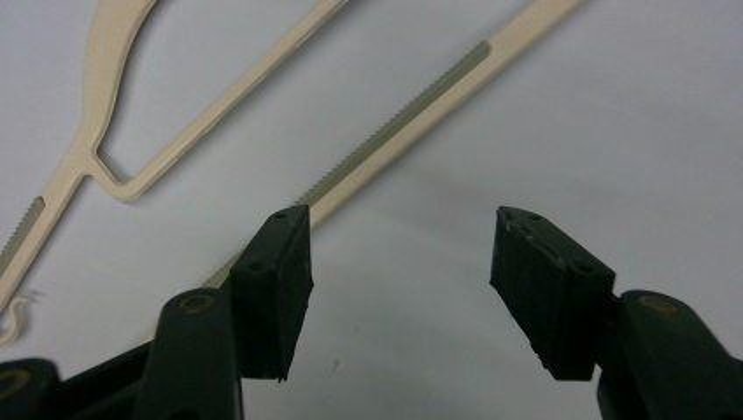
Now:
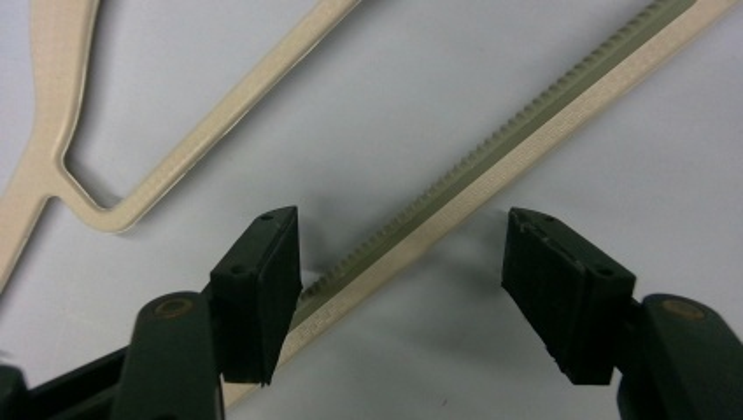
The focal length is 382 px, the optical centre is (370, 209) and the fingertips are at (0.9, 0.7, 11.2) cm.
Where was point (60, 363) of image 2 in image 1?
[78, 300]
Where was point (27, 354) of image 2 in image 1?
[55, 294]
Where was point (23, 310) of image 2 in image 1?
[56, 259]
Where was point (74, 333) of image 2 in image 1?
[91, 277]
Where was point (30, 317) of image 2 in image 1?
[61, 264]
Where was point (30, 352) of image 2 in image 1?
[58, 293]
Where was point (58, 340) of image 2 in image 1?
[79, 282]
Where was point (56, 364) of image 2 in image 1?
[76, 302]
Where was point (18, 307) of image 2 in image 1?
[52, 257]
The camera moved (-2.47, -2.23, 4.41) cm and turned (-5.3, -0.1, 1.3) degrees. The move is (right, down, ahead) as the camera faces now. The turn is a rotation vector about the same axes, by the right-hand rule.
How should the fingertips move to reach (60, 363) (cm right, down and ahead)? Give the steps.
Same point in image 1: (78, 300)
Lens distortion: small
Without the rotation = (78, 300) rotated by (5.3, 0.1, -1.3) degrees = (86, 270)
Shift in y = 270 - 363 = -93 px
Pixels from centre = 270 - 209 = 61 px
Depth = (focal length * move down - pixels from centre * move ahead) / shift = (382 * (-2.23) - 61 * 4.41) / (-93) = (-851.86 - 269.01) / (-93) = -1120.87 / (-93) = 12.1 cm
Right of the camera = (x - centre x) * depth / focal length = (60 - 370) * 12.1 / 382 = -9.8 cm
Down from the camera = (y - centre y) * depth / focal length = (363 - 209) * 12.1 / 382 = 4.9 cm
From the fingertips = (right, down, depth) - fingertips = (-9.8, 4.9, 12.1) - (0.9, 0.7, 11.2) = (-10.7, 4.2, 0.9) cm
Would the fingertips close on that exact spot? no
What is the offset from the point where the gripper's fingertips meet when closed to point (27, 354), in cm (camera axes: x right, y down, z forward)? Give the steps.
Same point in image 1: (55, 294)
Lens distortion: small
Without the rotation = (55, 294) rotated by (5.3, 0.1, -1.3) degrees = (63, 264)
Shift in y = 264 - 354 = -90 px
Pixels from centre = 264 - 209 = 55 px
Depth = (focal length * move down - pixels from centre * move ahead) / shift = (382 * (-2.23) - 55 * 4.41) / (-90) = (-851.86 - 242.55) / (-90) = -1094.41 / (-90) = 12.2 cm
Right of the camera ≈ -11.1 cm
Down from the camera ≈ 4.7 cm
From the fingertips = (right, down, depth) - fingertips = (-11.1, 4.7, 12.2) - (0.9, 0.7, 11.2) = (-12.0, 4.0, 1.0) cm
Would the fingertips close on that exact spot? no
